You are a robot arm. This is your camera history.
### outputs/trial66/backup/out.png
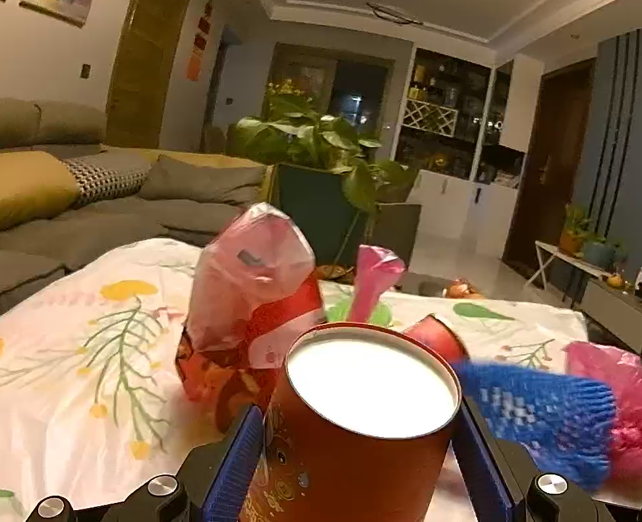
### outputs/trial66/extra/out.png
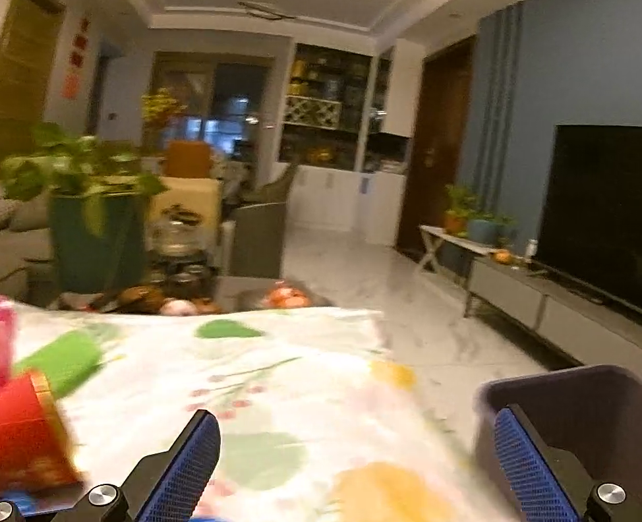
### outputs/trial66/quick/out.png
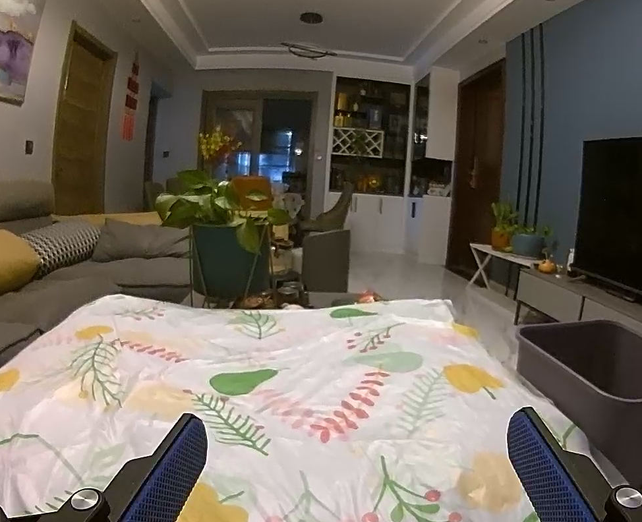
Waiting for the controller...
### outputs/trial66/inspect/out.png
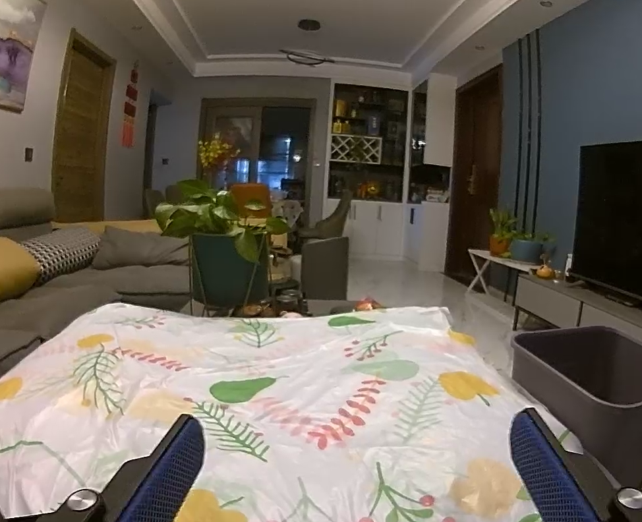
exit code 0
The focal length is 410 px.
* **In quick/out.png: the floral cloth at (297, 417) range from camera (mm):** 376
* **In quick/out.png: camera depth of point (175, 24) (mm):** 3479
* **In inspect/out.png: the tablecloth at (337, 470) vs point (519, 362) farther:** point (519, 362)
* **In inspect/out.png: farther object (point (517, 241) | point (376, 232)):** point (376, 232)
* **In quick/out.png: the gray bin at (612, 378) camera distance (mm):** 499
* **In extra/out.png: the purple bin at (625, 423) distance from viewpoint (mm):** 313
